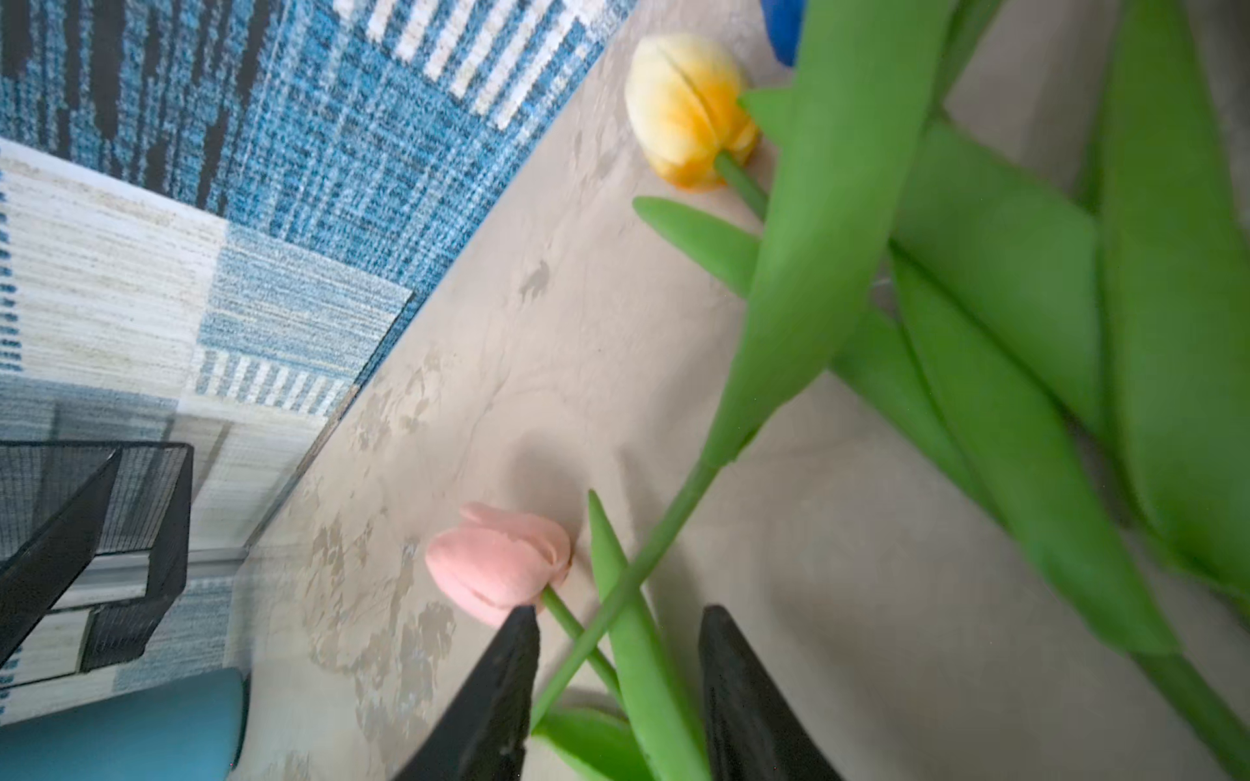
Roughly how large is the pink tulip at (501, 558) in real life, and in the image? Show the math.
Real size ≈ 3.3 cm
Edge pixels: (462, 523), (540, 594)
Size in pixels = √((540 − 462)² + (594 − 523)²) = 105 px
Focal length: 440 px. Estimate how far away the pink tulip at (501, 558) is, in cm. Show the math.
Depth = focal length × real size ÷ size in pixels = 440 × 3.3 ÷ 105 = 13.8 cm
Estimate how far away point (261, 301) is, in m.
0.317
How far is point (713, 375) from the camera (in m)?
0.128
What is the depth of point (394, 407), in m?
0.301
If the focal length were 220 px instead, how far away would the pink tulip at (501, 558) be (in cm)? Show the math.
Depth = focal length × real size ÷ size in pixels = 220 × 3.3 ÷ 105 = 6.9 cm
